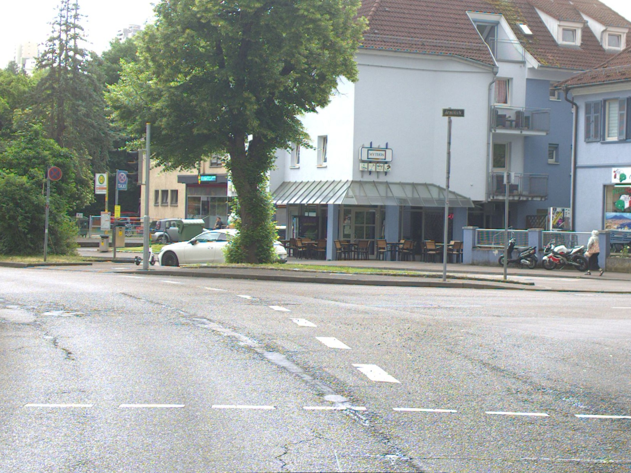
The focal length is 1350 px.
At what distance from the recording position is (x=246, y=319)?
63.9ft

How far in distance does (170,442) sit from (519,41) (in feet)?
180

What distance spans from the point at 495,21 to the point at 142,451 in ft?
181

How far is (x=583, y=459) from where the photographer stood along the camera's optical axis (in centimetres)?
868

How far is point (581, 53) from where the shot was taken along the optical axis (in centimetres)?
6128

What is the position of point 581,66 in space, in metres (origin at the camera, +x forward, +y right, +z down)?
(60.14, 11.89, -7.56)

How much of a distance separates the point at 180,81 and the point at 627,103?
77.7 feet

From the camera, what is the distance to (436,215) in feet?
197

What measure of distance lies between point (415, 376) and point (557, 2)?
53540 millimetres

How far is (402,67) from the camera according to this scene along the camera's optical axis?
187ft

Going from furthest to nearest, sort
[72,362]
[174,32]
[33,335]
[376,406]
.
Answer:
[174,32], [33,335], [72,362], [376,406]

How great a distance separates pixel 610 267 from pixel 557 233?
4.51 metres

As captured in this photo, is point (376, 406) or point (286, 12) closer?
point (376, 406)

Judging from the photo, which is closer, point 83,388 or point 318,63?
point 83,388

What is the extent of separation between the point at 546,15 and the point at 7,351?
51.6m

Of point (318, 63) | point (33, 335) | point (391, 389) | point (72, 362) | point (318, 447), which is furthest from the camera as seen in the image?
point (318, 63)

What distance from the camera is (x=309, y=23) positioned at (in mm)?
34002

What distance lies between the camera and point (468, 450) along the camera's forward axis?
884 centimetres

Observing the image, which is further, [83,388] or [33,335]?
[33,335]

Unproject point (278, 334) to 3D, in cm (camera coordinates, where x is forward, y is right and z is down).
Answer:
(1708, -47, 123)

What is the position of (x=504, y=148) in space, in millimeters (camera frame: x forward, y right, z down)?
(59600, 8369, -3893)

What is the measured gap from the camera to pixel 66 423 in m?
9.72

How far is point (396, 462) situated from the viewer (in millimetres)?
8362
